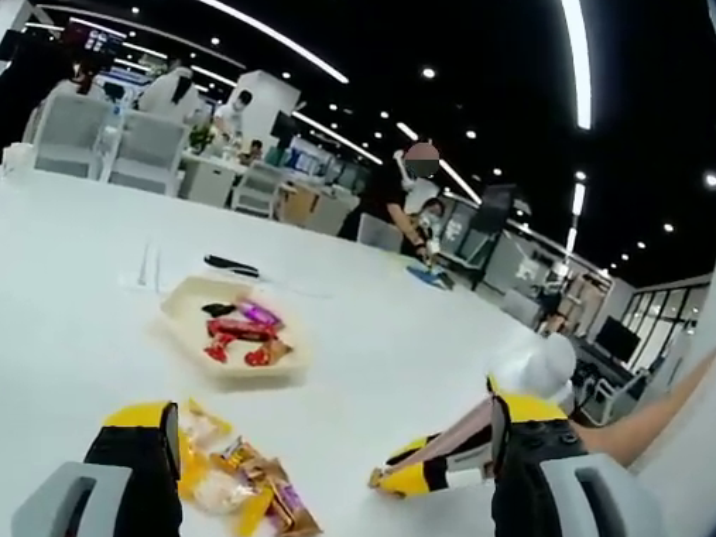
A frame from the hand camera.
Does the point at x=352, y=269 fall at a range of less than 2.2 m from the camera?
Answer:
yep
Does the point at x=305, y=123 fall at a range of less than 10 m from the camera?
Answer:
yep
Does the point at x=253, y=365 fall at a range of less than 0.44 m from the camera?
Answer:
yep
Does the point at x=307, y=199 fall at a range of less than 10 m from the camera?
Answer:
yep
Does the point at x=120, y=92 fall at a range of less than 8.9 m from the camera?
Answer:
yep
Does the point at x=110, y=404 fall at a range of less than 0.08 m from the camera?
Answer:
nope
